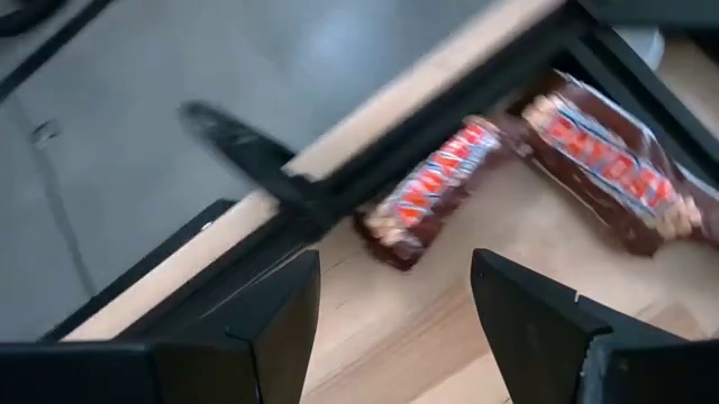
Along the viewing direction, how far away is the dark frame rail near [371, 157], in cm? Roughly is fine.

18 cm

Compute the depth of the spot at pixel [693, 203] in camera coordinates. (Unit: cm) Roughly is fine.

15 cm

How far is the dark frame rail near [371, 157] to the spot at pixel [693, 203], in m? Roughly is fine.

0.13 m

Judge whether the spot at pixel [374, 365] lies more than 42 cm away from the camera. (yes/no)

no

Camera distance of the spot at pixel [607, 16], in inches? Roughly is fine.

6 in

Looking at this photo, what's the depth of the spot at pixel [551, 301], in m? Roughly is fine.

0.07 m

